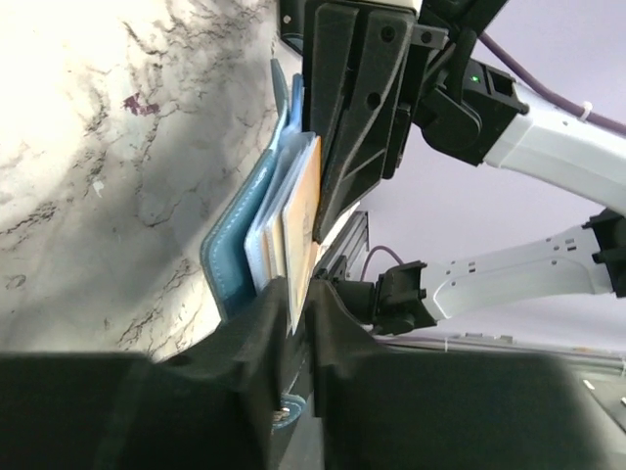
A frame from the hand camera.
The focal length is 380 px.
[request] Where along the depth axis is the spot at pixel (32,258), counting from the camera?
[reply] About 144 mm from the camera.
[request] I'm trying to tell which is farther from the camera, the spot at pixel (210,147) or the spot at pixel (442,286).
[reply] The spot at pixel (442,286) is deeper.
[request] the depth at the spot at pixel (309,211)?
[reply] Somewhere near 188 mm.
[request] Report the depth value at the spot at pixel (6,201).
[reply] Looks like 134 mm.
[request] Depth-wise, which is further back, the spot at pixel (457,29) or the spot at pixel (88,111)?
[reply] That would be the spot at pixel (457,29).
[request] Distance between the spot at pixel (309,211) and the spot at pixel (457,29) please
[reply] I'd say 185 mm.
